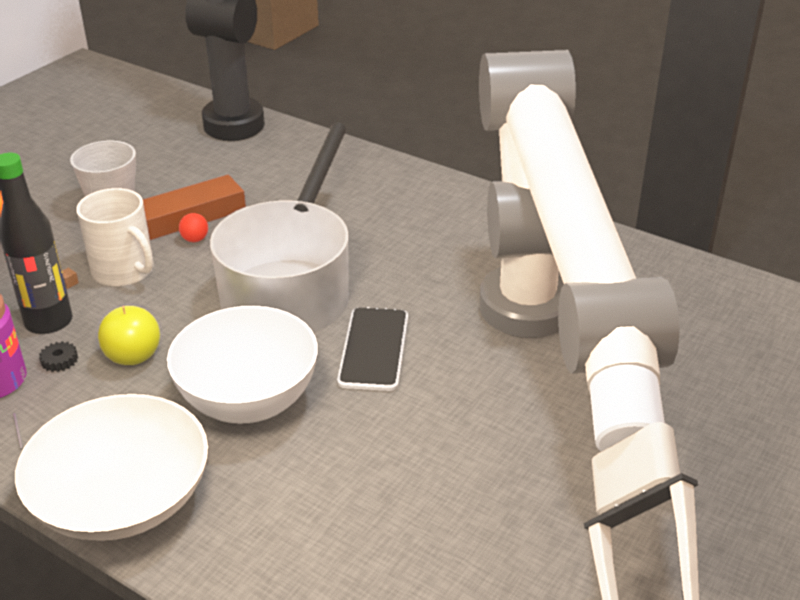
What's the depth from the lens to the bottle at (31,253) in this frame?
1.25 metres.
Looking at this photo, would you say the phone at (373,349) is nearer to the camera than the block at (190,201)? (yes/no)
Yes.
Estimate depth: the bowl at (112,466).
1.13 metres.
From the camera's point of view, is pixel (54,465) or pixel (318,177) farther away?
Pixel (318,177).
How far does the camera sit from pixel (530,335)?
1.30 metres.
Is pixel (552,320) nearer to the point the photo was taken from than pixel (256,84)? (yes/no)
Yes.
